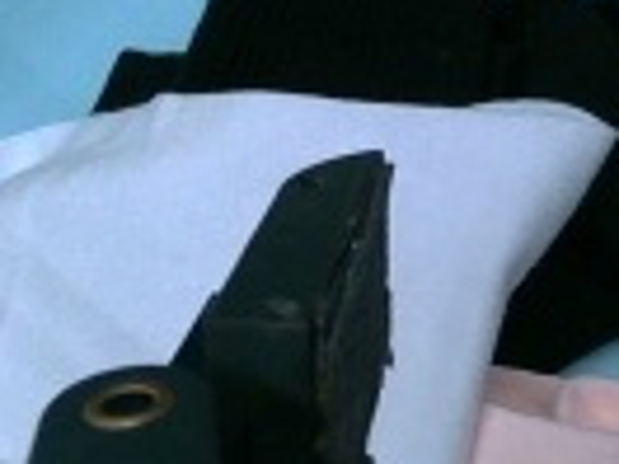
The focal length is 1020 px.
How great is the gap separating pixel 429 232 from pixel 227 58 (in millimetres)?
78

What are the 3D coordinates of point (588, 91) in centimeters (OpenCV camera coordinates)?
(5.6, -2.8, 19.8)

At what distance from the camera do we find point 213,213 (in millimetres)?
201

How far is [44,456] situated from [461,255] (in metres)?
0.120

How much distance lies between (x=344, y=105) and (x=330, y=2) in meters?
0.049

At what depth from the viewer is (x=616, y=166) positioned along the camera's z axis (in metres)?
0.190

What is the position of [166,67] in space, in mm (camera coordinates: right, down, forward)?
(-33, -40, 254)

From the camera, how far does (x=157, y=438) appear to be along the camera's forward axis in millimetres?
70

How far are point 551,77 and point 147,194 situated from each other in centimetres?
8.4

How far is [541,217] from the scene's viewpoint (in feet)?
0.598

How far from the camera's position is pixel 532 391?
0.191 meters

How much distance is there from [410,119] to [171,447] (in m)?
0.131

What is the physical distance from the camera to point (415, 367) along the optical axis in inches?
7.08

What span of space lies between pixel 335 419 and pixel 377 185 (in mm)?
28

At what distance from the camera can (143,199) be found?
8.22 inches

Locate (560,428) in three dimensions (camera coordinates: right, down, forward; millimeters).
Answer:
(43, 34, 171)

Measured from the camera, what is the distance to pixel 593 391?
0.183 meters

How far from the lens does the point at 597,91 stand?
19.7cm
